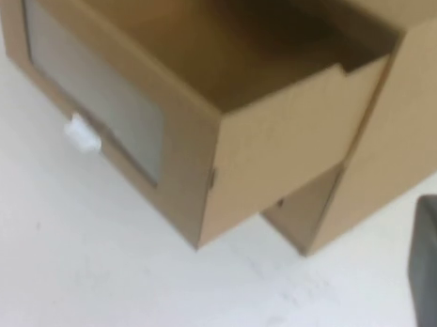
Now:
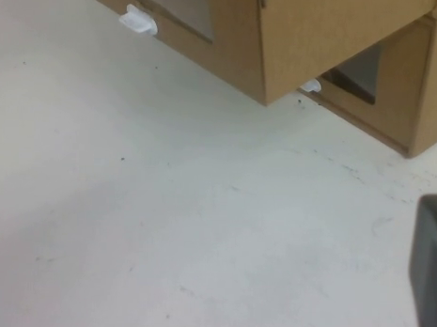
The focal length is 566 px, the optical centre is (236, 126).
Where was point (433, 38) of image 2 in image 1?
[341, 176]
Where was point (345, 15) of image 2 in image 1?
[275, 178]
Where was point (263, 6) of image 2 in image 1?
[211, 186]
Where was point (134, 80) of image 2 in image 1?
[56, 132]
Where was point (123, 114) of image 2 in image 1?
[42, 171]
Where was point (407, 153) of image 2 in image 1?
[303, 252]
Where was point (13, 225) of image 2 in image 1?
out of view
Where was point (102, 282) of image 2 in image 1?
out of view
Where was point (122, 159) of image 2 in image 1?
[38, 225]
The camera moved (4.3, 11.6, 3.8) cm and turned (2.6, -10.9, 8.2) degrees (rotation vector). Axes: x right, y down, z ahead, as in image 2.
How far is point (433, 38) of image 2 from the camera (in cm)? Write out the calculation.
Same point in image 1: (341, 176)
Lens distortion: small
Corrected for the turn = (341, 176) rotated by (-2.6, 10.9, -8.2) degrees = (467, 181)
Parallax in y = 181 - 38 = 143 px
Pixels from centre = 181 - 126 = 55 px
Depth = (focal length * move down - pixels from centre * move ahead) / parallax = (566 * 11.6 - 55 * 3.8) / 143 = (6565.6 - 209) / 143 = 6356.6 / 143 = 44.5 cm
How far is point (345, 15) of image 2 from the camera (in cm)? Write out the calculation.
Same point in image 1: (275, 178)
Lens distortion: small
Corrected for the turn = (275, 178) rotated by (-2.6, 10.9, -8.2) degrees = (395, 192)
Parallax in y = 192 - 15 = 177 px
Pixels from centre = 192 - 126 = 66 px
Depth = (focal length * move down - pixels from centre * move ahead) / parallax = (566 * 11.6 - 66 * 3.8) / 177 = (6565.6 - 250.8) / 177 = 6314.8 / 177 = 35.7 cm
